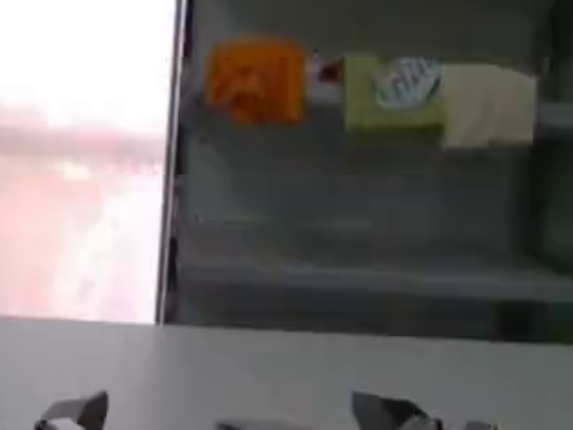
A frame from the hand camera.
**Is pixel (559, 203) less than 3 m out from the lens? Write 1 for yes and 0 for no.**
1

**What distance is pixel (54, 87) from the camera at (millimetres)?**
1634 mm

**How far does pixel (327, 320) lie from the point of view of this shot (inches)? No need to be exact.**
64 in

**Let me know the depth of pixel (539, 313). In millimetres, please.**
1599 mm

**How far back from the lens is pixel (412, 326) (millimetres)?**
1669 mm

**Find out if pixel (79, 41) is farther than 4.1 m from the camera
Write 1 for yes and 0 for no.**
0

